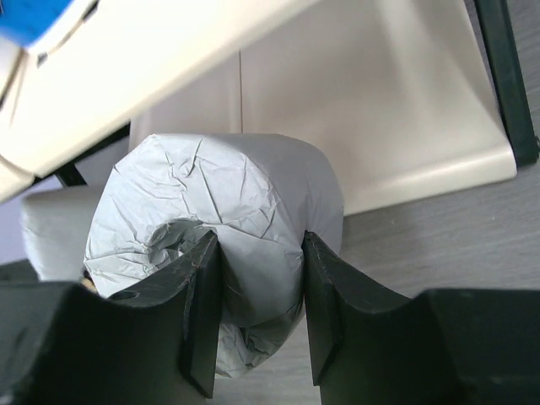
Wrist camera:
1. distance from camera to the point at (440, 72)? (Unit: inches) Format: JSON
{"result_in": 10.0}
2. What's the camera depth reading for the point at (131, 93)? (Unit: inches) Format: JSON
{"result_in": 5.5}
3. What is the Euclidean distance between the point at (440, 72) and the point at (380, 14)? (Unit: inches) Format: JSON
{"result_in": 3.5}
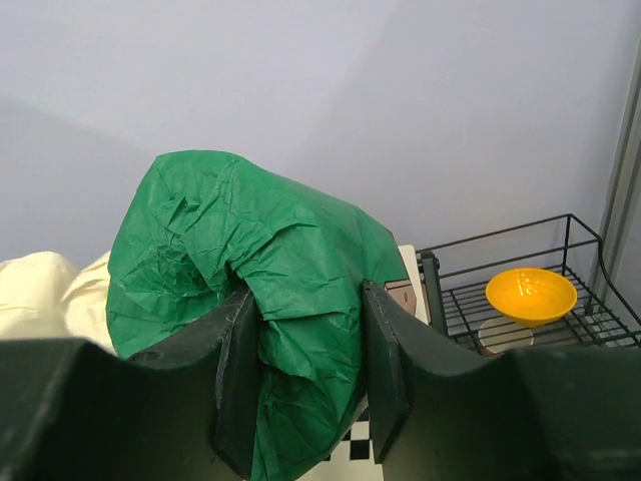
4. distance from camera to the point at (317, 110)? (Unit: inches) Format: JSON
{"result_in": 21.8}
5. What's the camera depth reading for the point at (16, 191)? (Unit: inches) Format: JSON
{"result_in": 23.4}
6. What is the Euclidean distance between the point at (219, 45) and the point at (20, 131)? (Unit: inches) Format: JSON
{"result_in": 12.2}
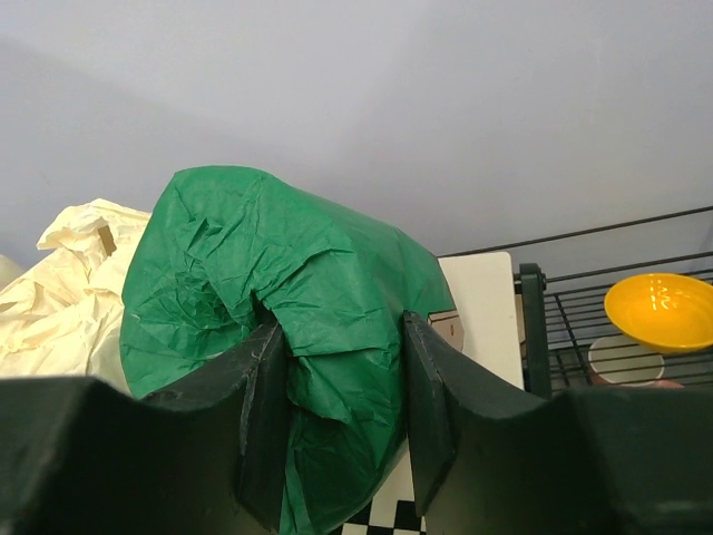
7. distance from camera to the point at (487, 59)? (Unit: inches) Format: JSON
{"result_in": 17.6}
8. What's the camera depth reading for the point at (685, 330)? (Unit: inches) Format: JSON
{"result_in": 19.8}
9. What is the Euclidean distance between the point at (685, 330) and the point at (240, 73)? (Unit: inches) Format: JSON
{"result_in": 23.1}
